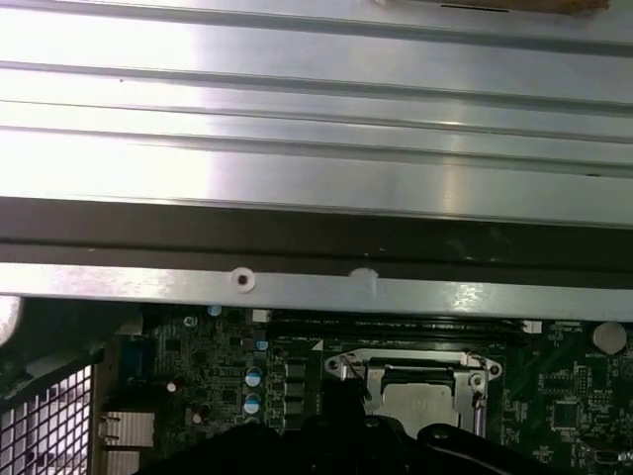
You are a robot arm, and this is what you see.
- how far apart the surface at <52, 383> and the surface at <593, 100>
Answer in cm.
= 33.6
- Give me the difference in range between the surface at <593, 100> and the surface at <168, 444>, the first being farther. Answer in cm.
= 3.6
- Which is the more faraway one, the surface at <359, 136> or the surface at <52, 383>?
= surface at <359, 136>
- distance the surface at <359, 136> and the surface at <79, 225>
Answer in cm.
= 20.3
